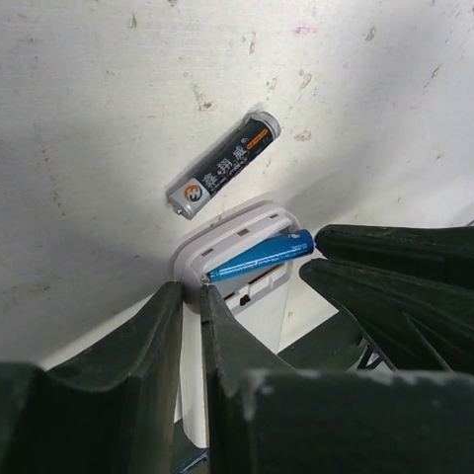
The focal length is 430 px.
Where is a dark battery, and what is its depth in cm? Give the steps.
Pixel: (259, 130)
Edges: (175, 209), (272, 117)
Size in the image = √((272 − 175)² + (209 − 117)²) = 134 px
Actual size ≈ 4.3 cm
Depth = focal length × actual size ÷ size in the image = 430 × 4.3 ÷ 134 = 13.8 cm
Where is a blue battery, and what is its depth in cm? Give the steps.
Pixel: (282, 247)
Edges: (210, 270), (312, 238)
Size in the image = √((312 − 210)² + (270 − 238)²) = 107 px
Actual size ≈ 4.1 cm
Depth = focal length × actual size ÷ size in the image = 430 × 4.1 ÷ 107 = 16.5 cm
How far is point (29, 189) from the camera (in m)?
0.10
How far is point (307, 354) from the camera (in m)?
0.33
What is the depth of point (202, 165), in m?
0.13
